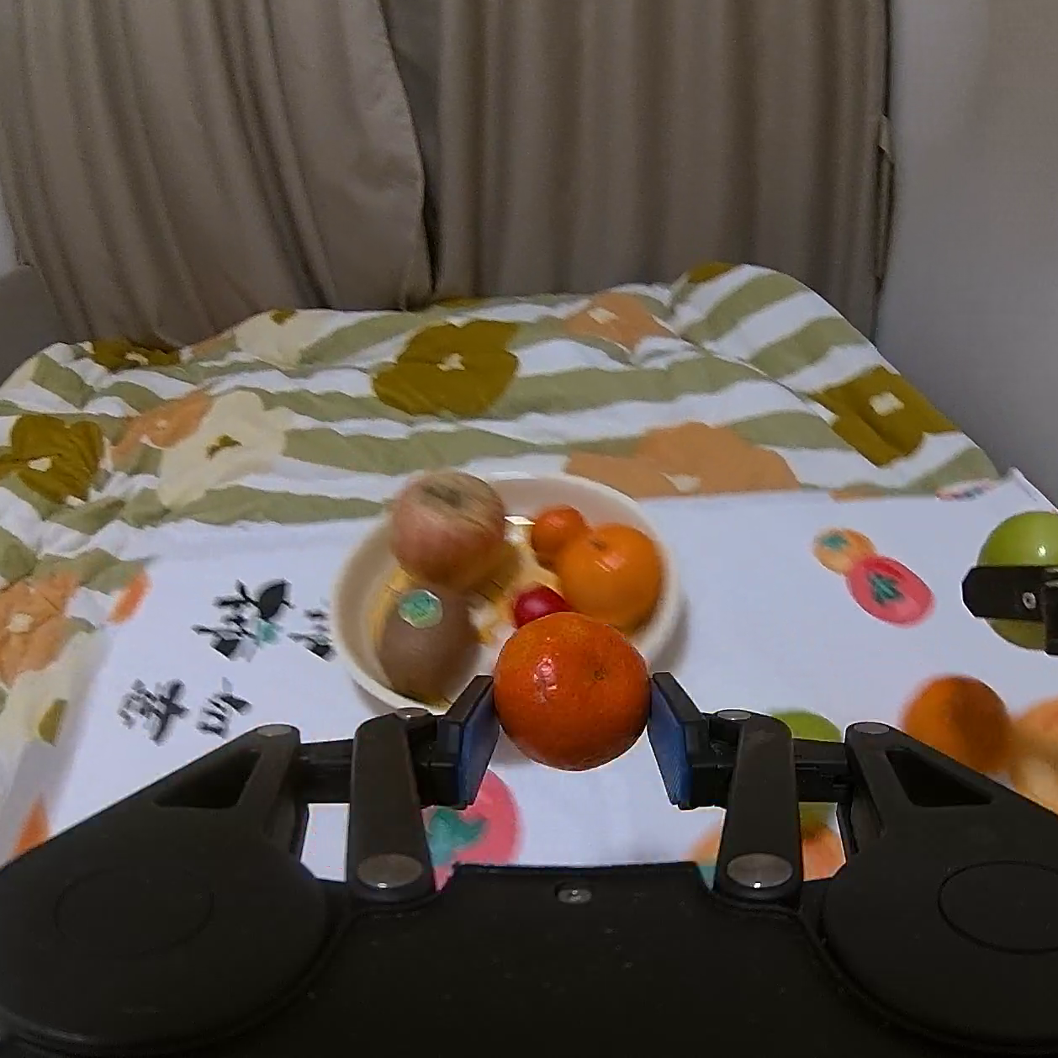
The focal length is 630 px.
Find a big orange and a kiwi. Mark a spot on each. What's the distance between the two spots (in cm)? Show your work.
Big orange: at (568, 679), depth ≈ 13.1 cm
Kiwi: at (428, 638), depth ≈ 30.0 cm
Gap in the image plane ≈ 7.2 cm
Depth gap = 30.0 − 13.1 = 16.9 cm
Straight-line distance = √(gap in the image plane² + depth gap²) = √(7.2² + 16.9²) = 18.4 cm
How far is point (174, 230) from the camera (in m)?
1.122
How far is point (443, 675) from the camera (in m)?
0.301
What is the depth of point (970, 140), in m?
0.793
